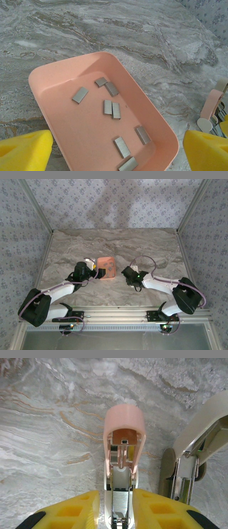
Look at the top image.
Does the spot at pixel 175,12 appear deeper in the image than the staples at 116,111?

Yes.

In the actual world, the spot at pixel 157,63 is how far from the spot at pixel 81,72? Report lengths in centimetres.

About 19 centimetres.

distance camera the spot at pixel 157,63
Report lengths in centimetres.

I'd estimate 33 centimetres.

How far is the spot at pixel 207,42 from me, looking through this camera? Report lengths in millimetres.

Looks like 505 millimetres.

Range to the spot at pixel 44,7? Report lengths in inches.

The depth is 12 inches.

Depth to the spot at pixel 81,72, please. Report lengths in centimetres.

Estimated at 23 centimetres.

